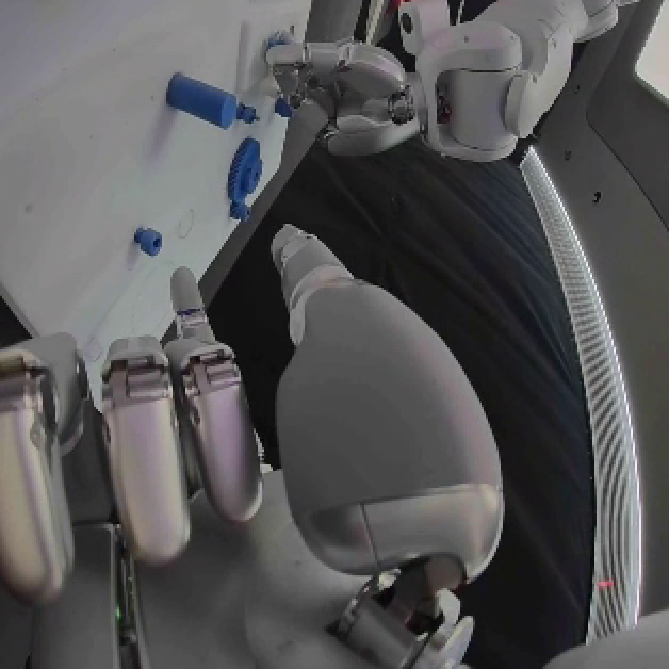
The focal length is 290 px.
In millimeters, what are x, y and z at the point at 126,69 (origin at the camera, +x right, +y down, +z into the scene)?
(-86, -94, 81)

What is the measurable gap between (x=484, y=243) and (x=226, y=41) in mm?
1545

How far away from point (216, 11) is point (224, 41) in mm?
26

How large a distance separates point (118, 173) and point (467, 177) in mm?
2113

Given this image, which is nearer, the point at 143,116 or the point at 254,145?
the point at 143,116

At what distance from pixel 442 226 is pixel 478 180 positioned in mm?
924

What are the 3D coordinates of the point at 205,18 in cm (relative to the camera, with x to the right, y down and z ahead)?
(-6.7, -14.9, 11.5)

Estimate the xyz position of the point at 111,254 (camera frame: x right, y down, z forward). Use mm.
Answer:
(-120, -34, 122)

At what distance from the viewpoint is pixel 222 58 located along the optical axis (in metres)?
0.15

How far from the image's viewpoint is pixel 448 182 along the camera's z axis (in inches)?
62.20

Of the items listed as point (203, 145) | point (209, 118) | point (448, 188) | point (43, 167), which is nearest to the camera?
point (43, 167)

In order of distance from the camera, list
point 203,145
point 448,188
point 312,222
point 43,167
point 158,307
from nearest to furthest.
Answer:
point 43,167
point 203,145
point 158,307
point 312,222
point 448,188

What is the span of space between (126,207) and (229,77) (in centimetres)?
12.6

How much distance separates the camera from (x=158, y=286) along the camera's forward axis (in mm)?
209

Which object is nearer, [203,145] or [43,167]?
[43,167]

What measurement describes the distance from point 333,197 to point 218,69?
0.90m

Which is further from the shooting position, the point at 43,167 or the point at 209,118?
the point at 209,118

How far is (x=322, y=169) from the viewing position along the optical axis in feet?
3.48

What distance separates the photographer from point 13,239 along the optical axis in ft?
0.19

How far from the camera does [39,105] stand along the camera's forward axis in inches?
1.94

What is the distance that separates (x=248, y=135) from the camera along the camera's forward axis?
0.871 feet

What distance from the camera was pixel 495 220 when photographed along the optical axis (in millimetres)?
1638

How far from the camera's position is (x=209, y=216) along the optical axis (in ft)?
0.83
